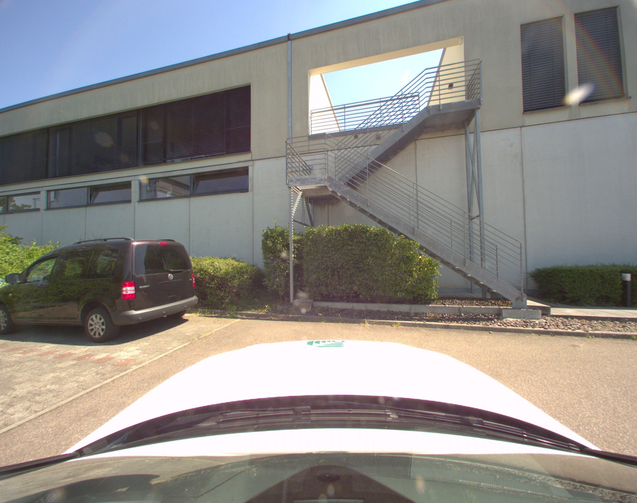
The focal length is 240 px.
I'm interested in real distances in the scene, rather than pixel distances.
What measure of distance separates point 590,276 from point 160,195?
14764mm

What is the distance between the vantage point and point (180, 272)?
4.96 m

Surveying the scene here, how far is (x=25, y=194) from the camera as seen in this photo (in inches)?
482

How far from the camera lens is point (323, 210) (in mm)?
8314

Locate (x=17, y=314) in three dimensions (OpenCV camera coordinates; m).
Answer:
(-6.31, 1.31, 4.93)

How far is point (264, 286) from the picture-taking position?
7.73 m

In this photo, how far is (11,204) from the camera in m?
12.5

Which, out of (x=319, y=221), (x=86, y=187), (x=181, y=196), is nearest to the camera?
(x=319, y=221)

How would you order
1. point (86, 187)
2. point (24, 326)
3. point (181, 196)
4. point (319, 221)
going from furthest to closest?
point (86, 187), point (181, 196), point (319, 221), point (24, 326)

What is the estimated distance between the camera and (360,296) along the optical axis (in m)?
5.71

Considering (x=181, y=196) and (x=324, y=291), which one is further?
(x=181, y=196)

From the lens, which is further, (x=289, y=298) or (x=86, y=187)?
(x=86, y=187)

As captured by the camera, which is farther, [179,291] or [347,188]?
[347,188]

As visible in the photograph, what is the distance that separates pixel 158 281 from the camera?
463 cm

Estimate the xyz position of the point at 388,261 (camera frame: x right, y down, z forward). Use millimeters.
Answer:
(1512, 269, 5477)

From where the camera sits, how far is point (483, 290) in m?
6.15

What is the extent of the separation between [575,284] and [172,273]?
29.5 ft

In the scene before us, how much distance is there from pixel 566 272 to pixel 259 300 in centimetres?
743

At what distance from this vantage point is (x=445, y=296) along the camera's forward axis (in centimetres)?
646

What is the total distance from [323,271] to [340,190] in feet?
6.84

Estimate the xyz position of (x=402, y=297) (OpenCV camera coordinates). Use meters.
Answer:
(2.10, 1.23, 6.30)

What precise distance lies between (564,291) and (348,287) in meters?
5.21

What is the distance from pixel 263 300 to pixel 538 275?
736cm
